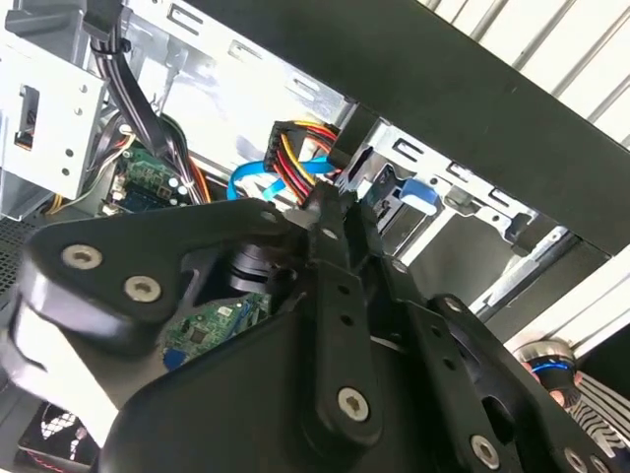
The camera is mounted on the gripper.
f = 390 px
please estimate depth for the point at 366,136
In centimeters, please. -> 15.0 centimeters
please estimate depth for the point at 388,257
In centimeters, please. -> 13.4 centimeters
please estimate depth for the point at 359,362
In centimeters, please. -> 7.5 centimeters
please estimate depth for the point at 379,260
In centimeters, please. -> 13.0 centimeters
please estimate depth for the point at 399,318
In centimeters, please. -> 10.6 centimeters
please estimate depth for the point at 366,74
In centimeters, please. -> 13.3 centimeters
